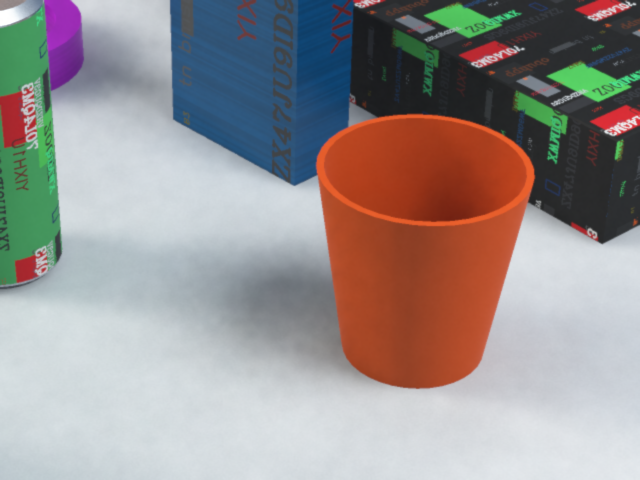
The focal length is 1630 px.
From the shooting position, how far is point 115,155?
0.826m

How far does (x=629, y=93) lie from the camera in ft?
2.541

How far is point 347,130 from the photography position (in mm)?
674

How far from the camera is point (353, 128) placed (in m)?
0.675

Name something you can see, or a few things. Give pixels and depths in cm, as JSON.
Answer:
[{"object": "cup", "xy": [420, 270], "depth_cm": 62.9}]

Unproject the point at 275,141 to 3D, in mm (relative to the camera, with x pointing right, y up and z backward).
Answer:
(-22, 49, -801)

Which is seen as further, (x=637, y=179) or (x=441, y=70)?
(x=441, y=70)

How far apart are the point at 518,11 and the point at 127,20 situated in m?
0.243

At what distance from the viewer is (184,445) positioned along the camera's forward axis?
2.098ft

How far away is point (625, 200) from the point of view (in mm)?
763

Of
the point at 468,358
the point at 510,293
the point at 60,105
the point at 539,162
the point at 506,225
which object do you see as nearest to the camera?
the point at 506,225

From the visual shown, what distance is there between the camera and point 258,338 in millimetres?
700

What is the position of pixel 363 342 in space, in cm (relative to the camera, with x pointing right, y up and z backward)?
(1.8, -4.2, -66.8)

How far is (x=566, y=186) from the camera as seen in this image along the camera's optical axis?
772 mm

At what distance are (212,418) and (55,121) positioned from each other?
259 millimetres

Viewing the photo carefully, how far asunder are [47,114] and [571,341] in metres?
0.245

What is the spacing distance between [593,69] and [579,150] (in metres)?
0.057

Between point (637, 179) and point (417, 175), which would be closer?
point (417, 175)
